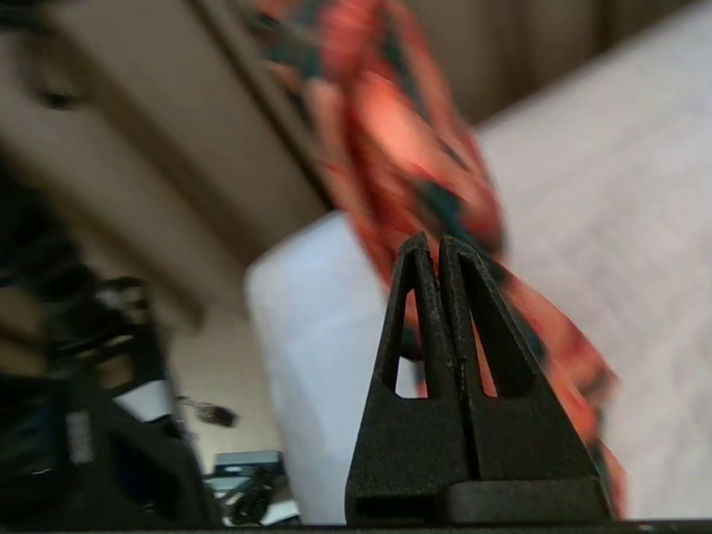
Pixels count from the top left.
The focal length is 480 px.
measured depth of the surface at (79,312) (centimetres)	68.3
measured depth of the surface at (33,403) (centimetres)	36.1
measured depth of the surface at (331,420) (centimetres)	79.6
